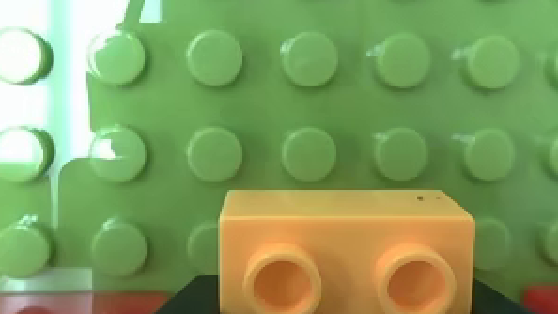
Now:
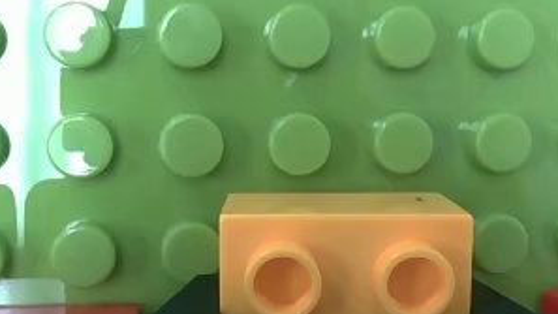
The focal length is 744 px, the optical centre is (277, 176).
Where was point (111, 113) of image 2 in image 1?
[145, 125]
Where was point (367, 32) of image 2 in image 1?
[370, 54]
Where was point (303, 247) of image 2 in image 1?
[303, 250]
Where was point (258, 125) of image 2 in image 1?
[273, 136]
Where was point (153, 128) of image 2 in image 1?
[181, 139]
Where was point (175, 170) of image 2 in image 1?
[200, 175]
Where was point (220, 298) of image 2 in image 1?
on the gripper
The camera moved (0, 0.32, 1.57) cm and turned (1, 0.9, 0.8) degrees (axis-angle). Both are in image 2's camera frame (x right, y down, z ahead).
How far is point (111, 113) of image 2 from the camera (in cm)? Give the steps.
Match in image 1: (145, 125)
Lens distortion: small
With the camera's turn undone = (145, 125) rotated by (-1, -0.9, -0.8) degrees = (132, 140)
Disparity in y = 140 - 113 = 27 px
Pixels from centre = 140 - 176 = -36 px
Depth = (focal length · move down - pixels from centre · move ahead) / disparity = (744 · 0.32 - (-36) · 1.57) / 27 = (238.08 - (-56.52)) / 27 = 294.6 / 27 = 10.9 cm
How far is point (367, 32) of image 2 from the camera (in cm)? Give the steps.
Match in image 1: (370, 54)
Lens distortion: small
With the camera's turn undone = (370, 54) rotated by (-1, -0.9, -0.8) degrees = (356, 66)
Disparity in y = 66 - 32 = 34 px
Pixels from centre = 66 - 176 = -110 px
Depth = (focal length · move down - pixels from centre · move ahead) / disparity = (744 · 0.32 - (-110) · 1.57) / 34 = (238.08 - (-172.7)) / 34 = 410.78 / 34 = 12.1 cm
